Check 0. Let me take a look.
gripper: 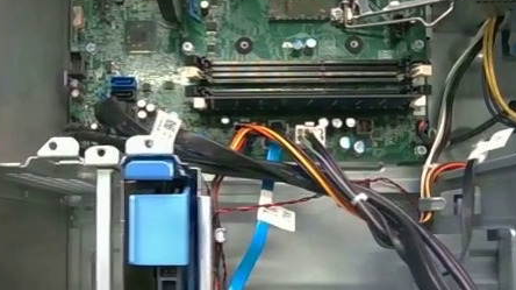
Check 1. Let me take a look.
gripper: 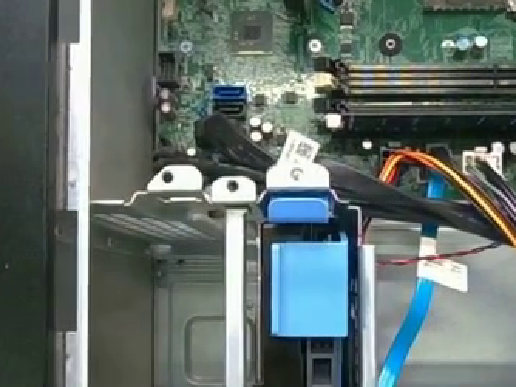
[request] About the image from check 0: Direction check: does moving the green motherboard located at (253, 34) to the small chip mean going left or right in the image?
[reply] left
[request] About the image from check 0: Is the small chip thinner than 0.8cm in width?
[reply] no
